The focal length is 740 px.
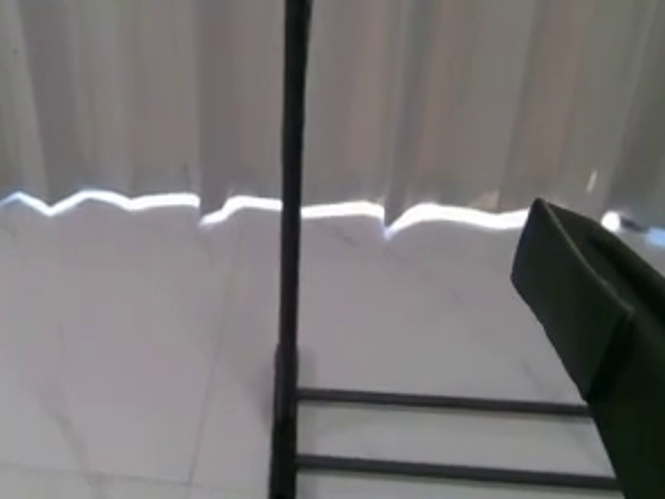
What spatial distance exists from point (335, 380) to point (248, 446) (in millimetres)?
201

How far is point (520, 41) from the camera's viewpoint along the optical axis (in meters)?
1.45

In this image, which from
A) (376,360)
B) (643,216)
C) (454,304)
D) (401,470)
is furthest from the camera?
(643,216)

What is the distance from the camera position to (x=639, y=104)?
1.51 m

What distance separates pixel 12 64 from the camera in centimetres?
139.0

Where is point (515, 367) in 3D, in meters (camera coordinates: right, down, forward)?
(0.291, 0.194, 1.278)

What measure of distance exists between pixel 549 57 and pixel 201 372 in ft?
2.90

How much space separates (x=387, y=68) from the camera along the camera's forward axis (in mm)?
1468

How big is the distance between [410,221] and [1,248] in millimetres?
869

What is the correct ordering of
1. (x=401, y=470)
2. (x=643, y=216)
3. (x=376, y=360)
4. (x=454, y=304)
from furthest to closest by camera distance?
(x=643, y=216)
(x=454, y=304)
(x=376, y=360)
(x=401, y=470)

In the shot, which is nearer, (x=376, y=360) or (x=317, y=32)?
(x=376, y=360)

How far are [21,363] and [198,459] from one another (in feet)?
1.20

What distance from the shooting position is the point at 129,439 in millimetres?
1049

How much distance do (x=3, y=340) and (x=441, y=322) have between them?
2.552 ft

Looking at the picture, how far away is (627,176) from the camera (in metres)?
1.58

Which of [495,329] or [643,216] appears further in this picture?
[643,216]

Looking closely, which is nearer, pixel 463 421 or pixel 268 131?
pixel 463 421

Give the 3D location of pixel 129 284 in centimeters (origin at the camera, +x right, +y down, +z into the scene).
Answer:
(-39.1, 6.8, 136.6)

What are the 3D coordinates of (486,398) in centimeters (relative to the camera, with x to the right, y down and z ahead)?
(23.0, 23.1, 119.6)

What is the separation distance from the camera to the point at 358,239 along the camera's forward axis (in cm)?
155.5

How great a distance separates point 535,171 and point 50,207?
103.4cm

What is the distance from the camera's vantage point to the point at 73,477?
3.208ft

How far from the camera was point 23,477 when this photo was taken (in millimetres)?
965
